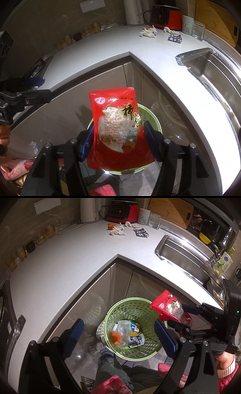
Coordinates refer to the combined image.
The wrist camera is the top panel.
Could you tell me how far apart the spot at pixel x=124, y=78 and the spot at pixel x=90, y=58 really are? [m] 0.163 meters
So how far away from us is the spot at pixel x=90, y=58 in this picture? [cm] 30.7 centimeters
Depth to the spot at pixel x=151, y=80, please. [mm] 260 millimeters
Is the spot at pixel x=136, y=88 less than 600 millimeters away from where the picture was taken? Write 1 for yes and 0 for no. 1
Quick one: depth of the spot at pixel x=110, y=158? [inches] 3.7 inches
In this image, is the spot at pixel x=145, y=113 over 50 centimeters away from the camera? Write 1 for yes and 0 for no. 0
